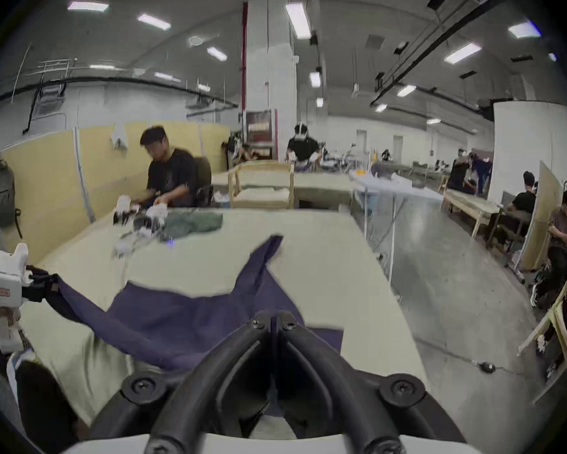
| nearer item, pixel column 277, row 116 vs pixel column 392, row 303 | Pixel column 392, row 303. |
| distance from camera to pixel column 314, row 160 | 2.97 m. |
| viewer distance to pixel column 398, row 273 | 1.33 m. |
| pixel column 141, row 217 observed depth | 0.82 m. |
